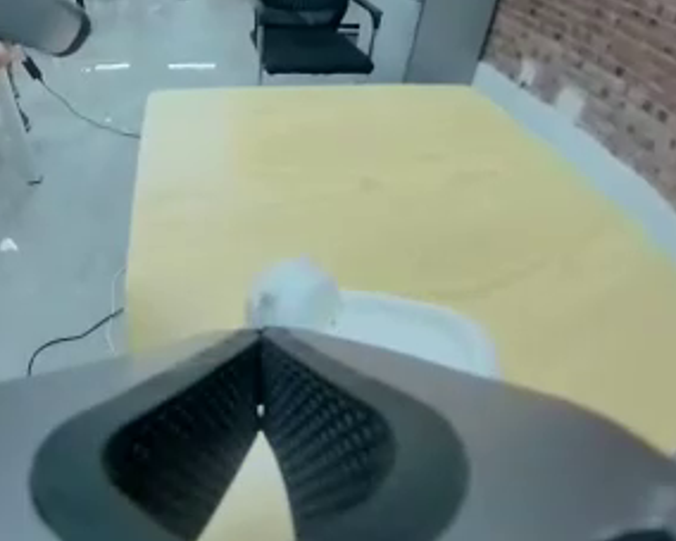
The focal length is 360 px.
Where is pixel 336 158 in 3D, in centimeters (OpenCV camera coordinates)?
(0.1, -12.7, 40.4)

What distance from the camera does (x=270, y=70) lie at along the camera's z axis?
1191 mm

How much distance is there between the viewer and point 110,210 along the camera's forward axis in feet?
3.897

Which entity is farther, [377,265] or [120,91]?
[120,91]

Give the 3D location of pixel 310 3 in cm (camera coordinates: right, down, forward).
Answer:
(-8.6, -119.4, 132.5)

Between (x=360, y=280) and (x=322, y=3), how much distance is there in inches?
62.76

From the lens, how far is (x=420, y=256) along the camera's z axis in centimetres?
33.4

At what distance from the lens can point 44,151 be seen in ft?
4.134

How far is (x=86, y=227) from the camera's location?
1.119 meters

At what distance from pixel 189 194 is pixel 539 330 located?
0.339m

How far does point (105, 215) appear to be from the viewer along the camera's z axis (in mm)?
1168

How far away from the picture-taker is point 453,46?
160.6cm

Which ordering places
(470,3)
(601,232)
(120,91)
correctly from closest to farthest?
(601,232), (470,3), (120,91)

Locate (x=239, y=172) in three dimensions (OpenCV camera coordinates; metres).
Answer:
(-0.103, -0.100, 0.359)

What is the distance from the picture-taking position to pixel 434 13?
1.402 m

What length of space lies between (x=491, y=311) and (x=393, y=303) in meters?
0.087

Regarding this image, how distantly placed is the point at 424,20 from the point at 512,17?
507mm

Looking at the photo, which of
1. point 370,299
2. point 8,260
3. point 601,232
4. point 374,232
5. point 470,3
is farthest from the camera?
point 470,3

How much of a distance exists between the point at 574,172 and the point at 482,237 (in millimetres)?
259

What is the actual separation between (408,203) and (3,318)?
1.218 meters

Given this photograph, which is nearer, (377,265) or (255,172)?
(377,265)

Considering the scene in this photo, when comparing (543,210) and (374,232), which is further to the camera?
(543,210)

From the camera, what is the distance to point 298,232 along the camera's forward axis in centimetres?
32.5
